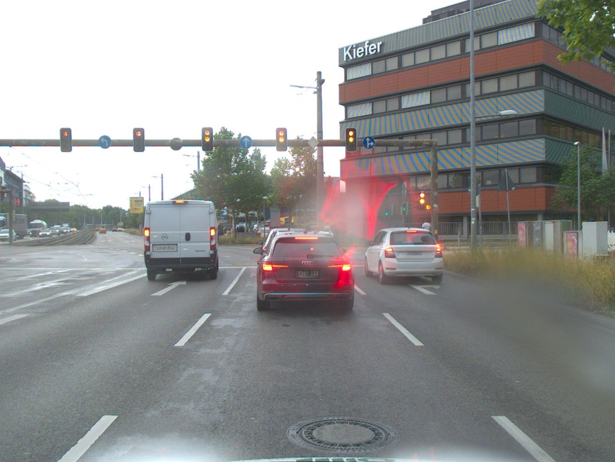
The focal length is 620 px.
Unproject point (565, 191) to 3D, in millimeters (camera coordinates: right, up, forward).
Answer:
(20750, 3038, 49782)

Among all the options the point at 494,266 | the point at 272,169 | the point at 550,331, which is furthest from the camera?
the point at 272,169

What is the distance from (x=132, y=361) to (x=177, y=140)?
22921 millimetres

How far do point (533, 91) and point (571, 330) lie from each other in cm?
4836

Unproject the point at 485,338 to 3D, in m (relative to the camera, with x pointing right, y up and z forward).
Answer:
(2.44, -1.40, 8.52)

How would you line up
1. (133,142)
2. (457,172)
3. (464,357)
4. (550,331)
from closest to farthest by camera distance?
(464,357) < (550,331) < (133,142) < (457,172)

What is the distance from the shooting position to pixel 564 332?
8.93m

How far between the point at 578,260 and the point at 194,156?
2711 inches

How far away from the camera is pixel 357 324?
9907 mm

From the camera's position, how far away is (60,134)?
28199mm

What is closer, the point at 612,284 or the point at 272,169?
the point at 612,284

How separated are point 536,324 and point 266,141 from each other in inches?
820

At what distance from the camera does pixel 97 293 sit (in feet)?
46.8

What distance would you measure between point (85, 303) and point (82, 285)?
15.4ft

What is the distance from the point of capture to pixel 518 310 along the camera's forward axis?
1122cm

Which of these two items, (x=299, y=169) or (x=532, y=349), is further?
(x=299, y=169)

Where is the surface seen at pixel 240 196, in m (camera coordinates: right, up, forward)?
(-6.34, 3.06, 58.68)

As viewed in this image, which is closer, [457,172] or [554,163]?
[554,163]

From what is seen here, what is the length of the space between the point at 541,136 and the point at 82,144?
3902 centimetres

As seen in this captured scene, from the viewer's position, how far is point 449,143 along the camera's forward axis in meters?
59.4

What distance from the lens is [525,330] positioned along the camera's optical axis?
923cm

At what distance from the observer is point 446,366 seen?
6.89m

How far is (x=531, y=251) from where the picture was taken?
17280 millimetres
